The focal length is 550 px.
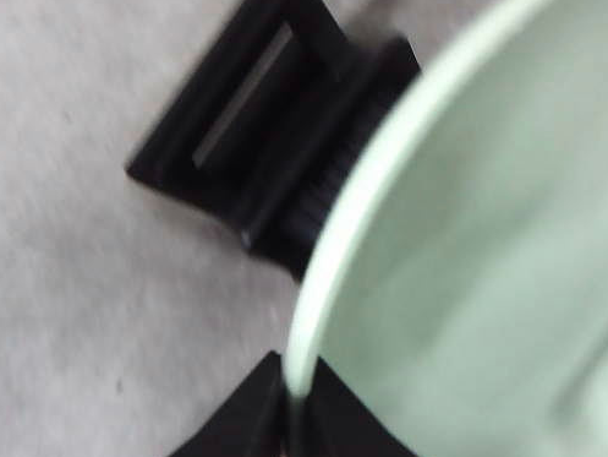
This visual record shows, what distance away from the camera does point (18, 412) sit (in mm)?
338

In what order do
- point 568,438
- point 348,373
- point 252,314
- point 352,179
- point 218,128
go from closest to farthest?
point 352,179
point 348,373
point 568,438
point 218,128
point 252,314

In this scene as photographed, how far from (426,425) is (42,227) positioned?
286 mm

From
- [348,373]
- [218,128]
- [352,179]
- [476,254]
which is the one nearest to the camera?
[352,179]

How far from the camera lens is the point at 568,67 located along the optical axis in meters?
0.148

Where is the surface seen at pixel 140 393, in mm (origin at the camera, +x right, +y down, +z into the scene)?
(-93, 94, 310)

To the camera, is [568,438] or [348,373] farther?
[568,438]

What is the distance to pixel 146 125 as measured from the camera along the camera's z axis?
34.0cm

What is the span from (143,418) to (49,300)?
3.93 inches

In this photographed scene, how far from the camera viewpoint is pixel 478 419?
17.7 cm

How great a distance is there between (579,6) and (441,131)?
44 millimetres

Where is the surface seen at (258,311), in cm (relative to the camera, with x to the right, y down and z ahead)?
(-2.4, 4.5, 29.3)

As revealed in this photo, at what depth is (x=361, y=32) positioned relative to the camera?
0.980ft

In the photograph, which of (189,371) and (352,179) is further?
(189,371)

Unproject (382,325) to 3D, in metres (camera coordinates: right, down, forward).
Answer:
(0.021, 0.026, 0.150)

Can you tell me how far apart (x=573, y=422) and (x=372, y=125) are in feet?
0.492

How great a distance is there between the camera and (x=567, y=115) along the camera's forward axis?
15.8 cm

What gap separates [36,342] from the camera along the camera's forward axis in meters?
0.342

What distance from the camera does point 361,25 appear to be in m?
0.300

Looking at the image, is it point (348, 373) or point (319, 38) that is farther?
point (319, 38)

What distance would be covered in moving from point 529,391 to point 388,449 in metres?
0.124

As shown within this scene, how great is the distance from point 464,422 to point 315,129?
146 millimetres

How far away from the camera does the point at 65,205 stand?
35.2 centimetres
